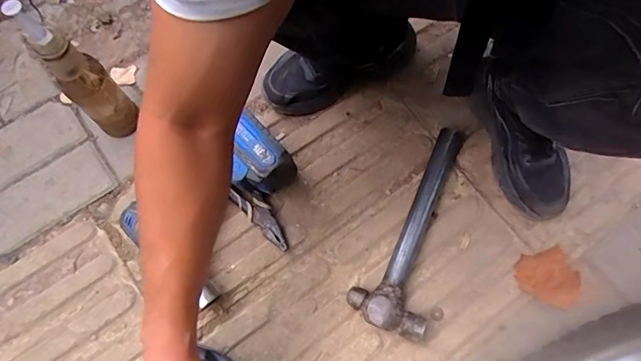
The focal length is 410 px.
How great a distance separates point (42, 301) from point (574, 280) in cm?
75.5

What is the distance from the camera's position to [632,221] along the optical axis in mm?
608

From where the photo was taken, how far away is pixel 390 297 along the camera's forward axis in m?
0.546

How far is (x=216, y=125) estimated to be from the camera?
0.380 meters

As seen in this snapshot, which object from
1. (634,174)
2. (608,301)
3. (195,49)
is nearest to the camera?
(195,49)

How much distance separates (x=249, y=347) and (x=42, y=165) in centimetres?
42.9

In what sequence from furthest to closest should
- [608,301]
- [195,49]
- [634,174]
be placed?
[634,174] → [608,301] → [195,49]

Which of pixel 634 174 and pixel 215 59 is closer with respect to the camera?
pixel 215 59

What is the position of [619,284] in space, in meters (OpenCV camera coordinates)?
(0.432, 0.149, 0.570)

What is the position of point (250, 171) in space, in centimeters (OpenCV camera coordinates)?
(-9.3, -1.2, 55.8)

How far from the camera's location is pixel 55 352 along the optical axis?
0.563 m

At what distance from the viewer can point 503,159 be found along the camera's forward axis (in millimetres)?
612

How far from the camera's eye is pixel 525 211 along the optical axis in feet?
1.955

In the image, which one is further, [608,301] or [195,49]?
[608,301]

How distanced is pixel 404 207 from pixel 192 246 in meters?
0.342

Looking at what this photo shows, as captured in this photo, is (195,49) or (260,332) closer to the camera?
(195,49)

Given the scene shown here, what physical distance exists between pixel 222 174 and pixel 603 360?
16.99 inches

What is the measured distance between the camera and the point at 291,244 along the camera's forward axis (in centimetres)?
60.8

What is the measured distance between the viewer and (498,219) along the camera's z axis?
2.019ft

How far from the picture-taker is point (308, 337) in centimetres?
56.8

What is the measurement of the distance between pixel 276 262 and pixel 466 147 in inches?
13.79

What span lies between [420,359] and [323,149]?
34.1 cm

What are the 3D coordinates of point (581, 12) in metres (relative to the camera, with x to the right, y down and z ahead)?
(0.212, -0.136, 0.330)
